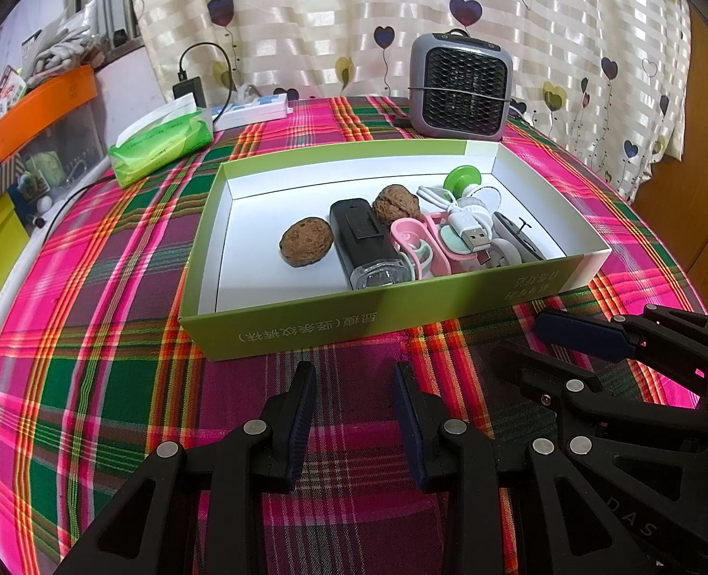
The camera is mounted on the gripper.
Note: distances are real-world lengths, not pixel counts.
The distance of point (256, 90) from point (123, 314) is about 45.2 centimeters.
The nearer to the camera, of point (374, 524) and point (550, 256), is point (374, 524).
The range from the camera to point (256, 90) is 41.5 centimeters.
Seen from the camera, point (598, 302) lies at a depth of 15.1 centimeters.
Comparing point (450, 396) with point (123, 314), the object at greater depth is point (123, 314).
The scene depth at point (484, 251) is 14.3 centimeters.
Between point (450, 396) and point (484, 251), the distance is 7.5 centimeters.
